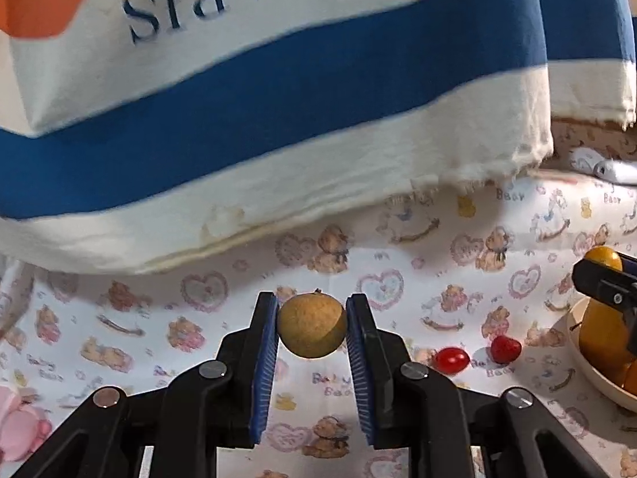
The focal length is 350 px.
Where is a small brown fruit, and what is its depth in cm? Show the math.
Position in the image: (311, 319)
Opposite edges: (305, 293), (318, 357)
Size in the image = √((318 − 305)² + (357 − 293)²) = 65 px
Actual size ≈ 2.2 cm
Distance from the camera = focal length × actual size / size in the image = 350 × 2.2 / 65 = 11.8 cm
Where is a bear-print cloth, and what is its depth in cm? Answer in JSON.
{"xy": [448, 268], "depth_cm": 25.6}
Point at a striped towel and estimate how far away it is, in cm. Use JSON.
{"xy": [186, 44], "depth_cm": 18.8}
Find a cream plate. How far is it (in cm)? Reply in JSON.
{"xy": [585, 366], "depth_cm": 19.0}
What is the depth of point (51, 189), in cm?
17.3
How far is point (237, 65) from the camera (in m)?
0.19
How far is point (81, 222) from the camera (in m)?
0.18
